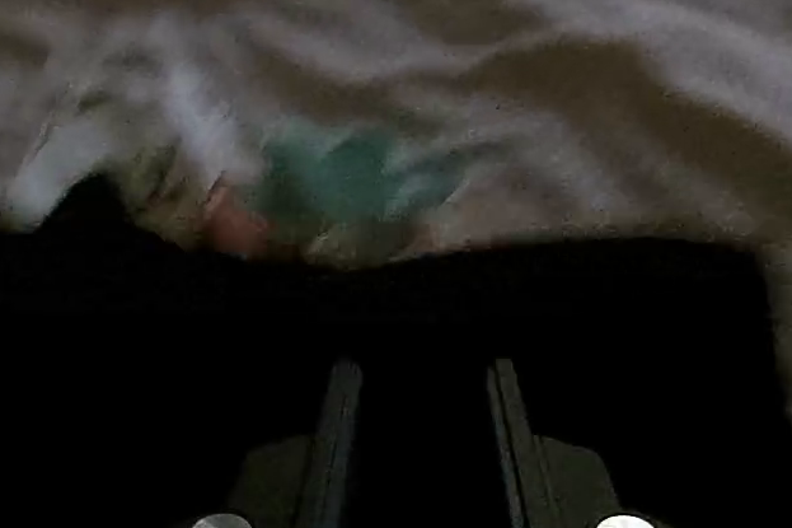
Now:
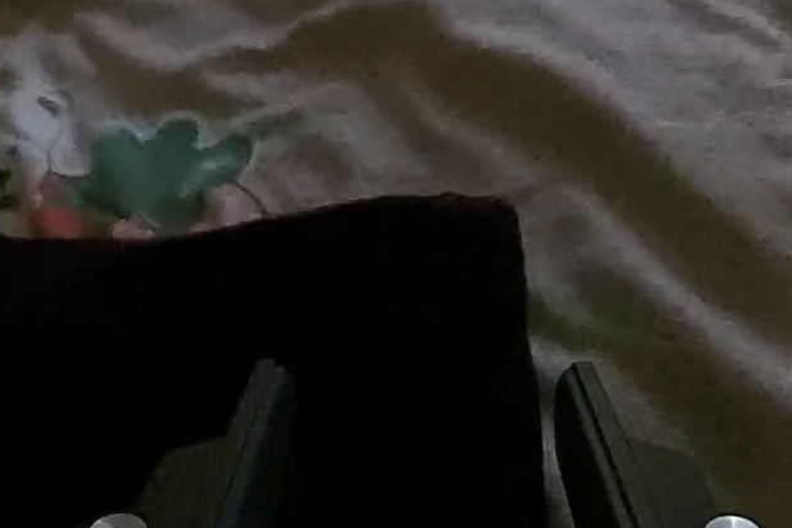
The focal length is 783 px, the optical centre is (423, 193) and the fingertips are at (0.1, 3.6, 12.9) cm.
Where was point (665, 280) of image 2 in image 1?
out of view
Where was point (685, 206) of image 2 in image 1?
out of view
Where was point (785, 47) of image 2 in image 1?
out of view
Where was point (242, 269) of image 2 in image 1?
[504, 291]
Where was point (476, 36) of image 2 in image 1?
[688, 87]
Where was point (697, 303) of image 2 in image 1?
out of view
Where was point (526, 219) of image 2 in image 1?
[764, 268]
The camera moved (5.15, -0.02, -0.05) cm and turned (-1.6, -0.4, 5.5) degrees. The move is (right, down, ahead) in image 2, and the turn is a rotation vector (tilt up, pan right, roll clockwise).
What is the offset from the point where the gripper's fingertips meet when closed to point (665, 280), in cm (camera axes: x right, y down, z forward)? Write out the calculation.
In image 1: out of view, so can't triangulate
Depth by eye ≈ 13.9 cm
Right of the camera ≈ 4.5 cm
Down from the camera ≈ 1.6 cm
Offset = (right, down, depth) − fingertips = (4.5, 1.6, 13.9) − (0.1, 3.6, 12.9) = (4.4, -2.0, 1.0) cm
Would the fingertips close on that exact spot? maybe
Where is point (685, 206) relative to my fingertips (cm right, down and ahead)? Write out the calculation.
In image 1: out of view, so can't triangulate
Depth by eye ≈ 14.6 cm
Right of the camera ≈ 5.1 cm
Down from the camera ≈ 0.3 cm
Offset = (right, down, depth) − fingertips = (5.1, 0.3, 14.6) − (0.1, 3.6, 12.9) = (5.0, -3.3, 1.7) cm
Would the fingertips close on that exact spot? no
